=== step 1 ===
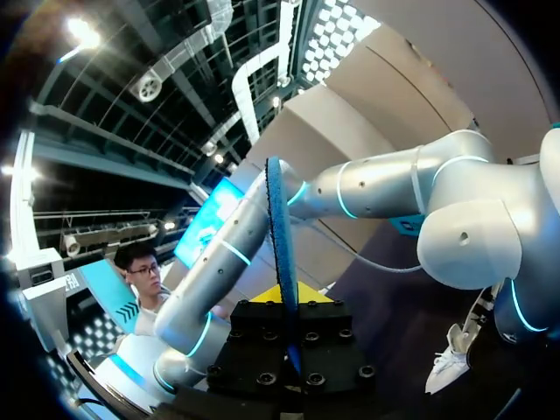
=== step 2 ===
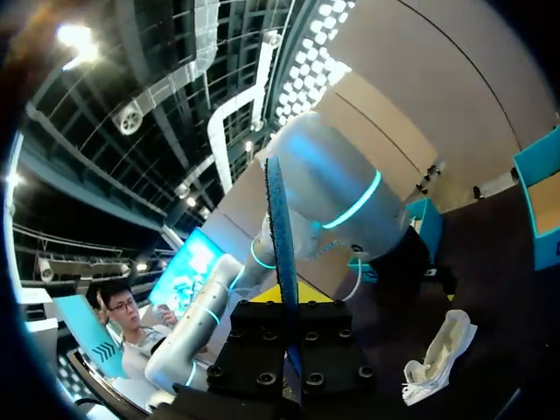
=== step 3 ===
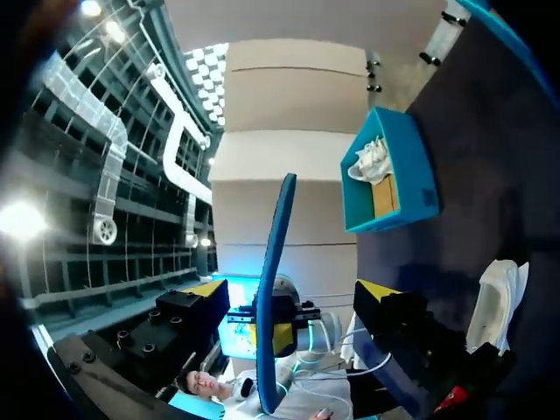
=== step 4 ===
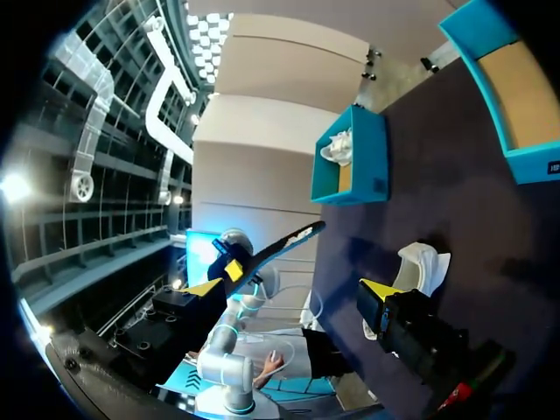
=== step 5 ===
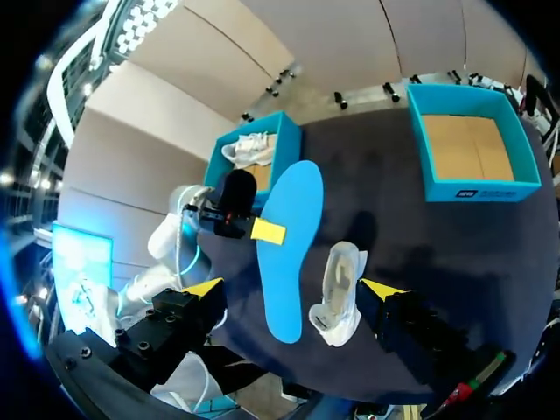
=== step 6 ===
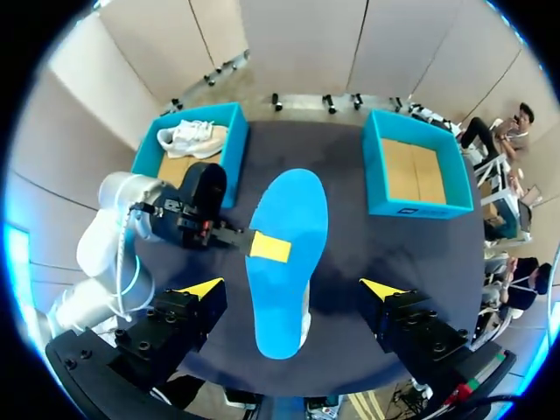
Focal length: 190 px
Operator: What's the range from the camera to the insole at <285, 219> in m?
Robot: 0.21
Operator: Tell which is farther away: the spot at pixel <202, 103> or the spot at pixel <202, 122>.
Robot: spot at pixel <202, 103>
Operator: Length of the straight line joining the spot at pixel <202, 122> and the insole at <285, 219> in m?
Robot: 0.51
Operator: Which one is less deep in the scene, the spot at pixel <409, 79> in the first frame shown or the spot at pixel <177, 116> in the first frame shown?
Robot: spot at pixel <409, 79> in the first frame shown
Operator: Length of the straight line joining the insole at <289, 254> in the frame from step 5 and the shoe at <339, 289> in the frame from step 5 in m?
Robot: 0.30
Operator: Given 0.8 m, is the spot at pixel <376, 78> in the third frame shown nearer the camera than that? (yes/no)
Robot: No
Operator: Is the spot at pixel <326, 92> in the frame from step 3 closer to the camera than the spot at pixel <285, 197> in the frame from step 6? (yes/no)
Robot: No
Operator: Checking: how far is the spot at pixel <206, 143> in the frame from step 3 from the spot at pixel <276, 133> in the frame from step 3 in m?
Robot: 5.06
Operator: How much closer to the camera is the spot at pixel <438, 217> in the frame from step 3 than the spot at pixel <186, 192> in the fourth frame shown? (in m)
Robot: 6.17
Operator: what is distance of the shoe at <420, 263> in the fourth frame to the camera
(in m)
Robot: 0.28
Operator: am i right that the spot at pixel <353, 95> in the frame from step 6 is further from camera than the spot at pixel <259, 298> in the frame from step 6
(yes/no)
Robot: Yes
